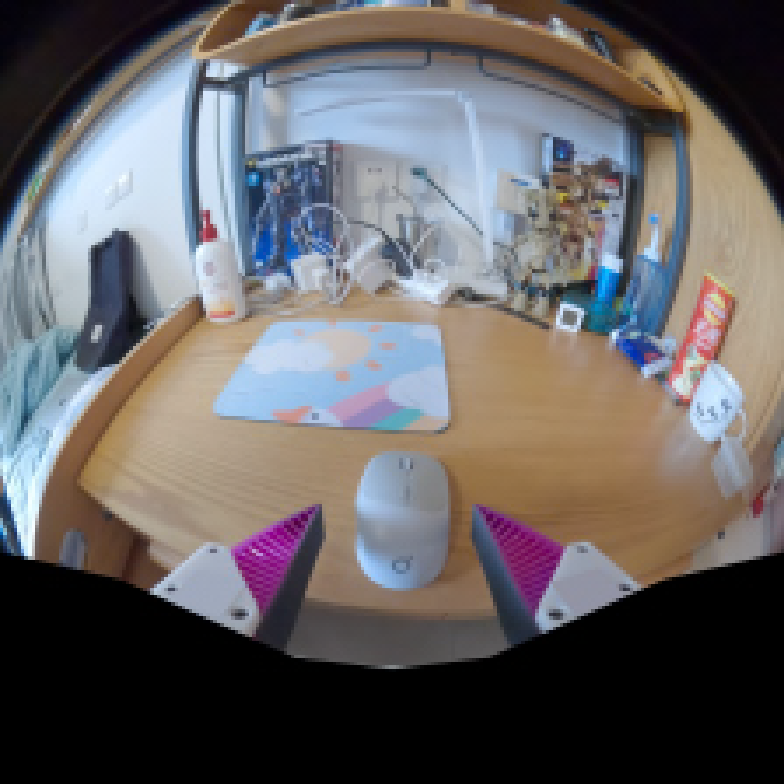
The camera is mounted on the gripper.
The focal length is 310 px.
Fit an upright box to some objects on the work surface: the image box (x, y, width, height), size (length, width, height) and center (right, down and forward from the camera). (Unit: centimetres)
white computer mouse: [357, 452, 95, 140], [10.0, 5.9, 3.8], [0.8, 8.7, 19.9] cm

